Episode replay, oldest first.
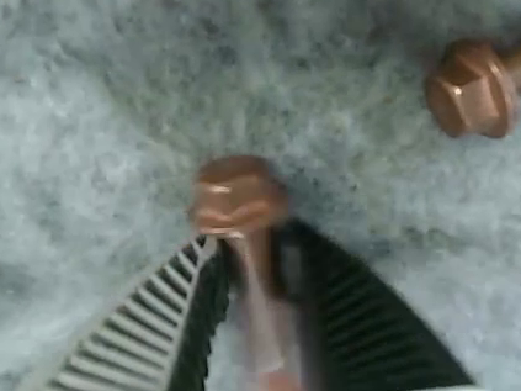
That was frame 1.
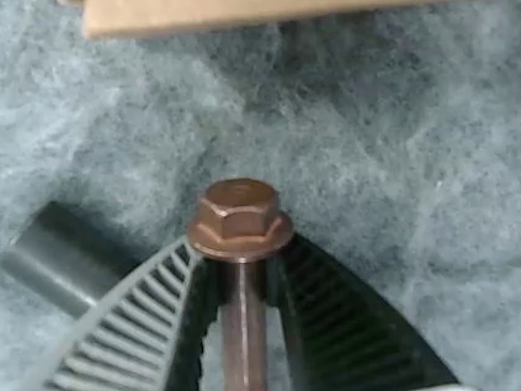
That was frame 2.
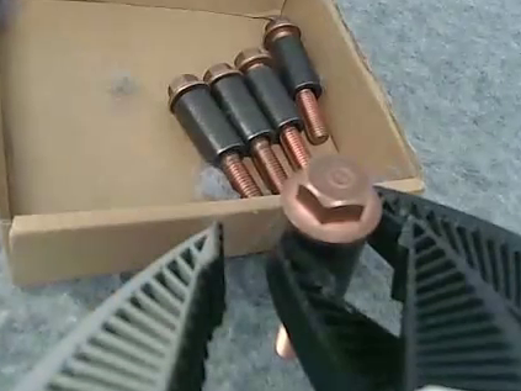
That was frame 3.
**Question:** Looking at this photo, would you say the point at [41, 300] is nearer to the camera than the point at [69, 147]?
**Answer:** yes

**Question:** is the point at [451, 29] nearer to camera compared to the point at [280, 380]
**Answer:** no

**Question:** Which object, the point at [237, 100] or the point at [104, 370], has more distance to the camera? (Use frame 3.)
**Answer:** the point at [237, 100]

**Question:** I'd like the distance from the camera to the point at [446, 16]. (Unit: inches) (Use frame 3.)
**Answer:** 15.6 inches

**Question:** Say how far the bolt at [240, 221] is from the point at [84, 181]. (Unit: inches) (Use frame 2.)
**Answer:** 1.6 inches

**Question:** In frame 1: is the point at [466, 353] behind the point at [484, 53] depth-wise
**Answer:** yes

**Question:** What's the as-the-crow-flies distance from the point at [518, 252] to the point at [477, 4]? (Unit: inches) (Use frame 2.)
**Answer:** 2.3 inches

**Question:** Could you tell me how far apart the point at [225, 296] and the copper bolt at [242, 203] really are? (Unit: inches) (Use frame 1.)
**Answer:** 0.8 inches

